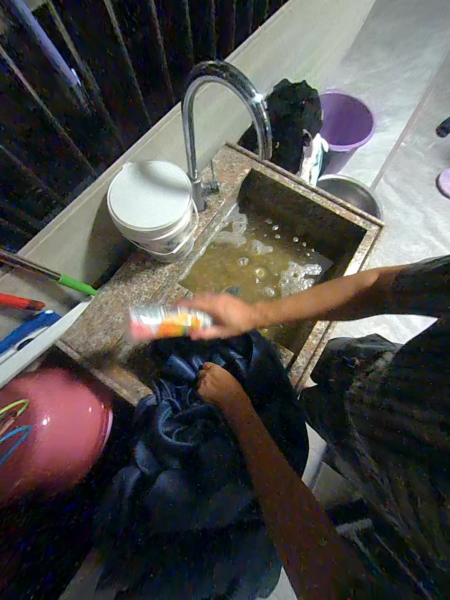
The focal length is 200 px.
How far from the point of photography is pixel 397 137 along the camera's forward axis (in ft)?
4.08

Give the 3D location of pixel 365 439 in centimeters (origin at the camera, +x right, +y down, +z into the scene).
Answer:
(24.2, 24.0, 33.8)

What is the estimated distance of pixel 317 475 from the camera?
324 mm

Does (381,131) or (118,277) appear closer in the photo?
(118,277)

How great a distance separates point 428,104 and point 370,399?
8.275ft

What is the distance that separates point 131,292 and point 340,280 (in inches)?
20.69

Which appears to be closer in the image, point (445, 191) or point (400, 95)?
point (400, 95)

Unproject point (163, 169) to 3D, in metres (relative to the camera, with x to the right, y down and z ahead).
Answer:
(-0.132, -0.282, 0.427)

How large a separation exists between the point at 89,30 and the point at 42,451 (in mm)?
937

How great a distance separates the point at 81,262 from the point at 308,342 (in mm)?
647

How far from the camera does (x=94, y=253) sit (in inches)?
21.15

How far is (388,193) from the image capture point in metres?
1.67

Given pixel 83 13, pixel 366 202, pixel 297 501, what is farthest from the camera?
pixel 366 202

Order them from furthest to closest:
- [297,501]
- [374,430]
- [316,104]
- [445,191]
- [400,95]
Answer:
[445,191]
[400,95]
[316,104]
[374,430]
[297,501]

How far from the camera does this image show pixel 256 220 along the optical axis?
29.37 inches

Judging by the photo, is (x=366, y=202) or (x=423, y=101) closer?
(x=366, y=202)

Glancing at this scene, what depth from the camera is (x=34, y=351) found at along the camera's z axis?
1.607 ft

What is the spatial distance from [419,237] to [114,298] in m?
2.18

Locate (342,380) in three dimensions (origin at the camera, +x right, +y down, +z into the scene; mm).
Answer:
(280, 192, 470)

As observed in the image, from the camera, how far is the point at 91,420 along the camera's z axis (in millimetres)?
534

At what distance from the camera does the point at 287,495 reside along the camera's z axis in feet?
1.00

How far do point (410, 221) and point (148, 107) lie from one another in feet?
6.66

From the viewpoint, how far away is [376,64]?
136.8cm
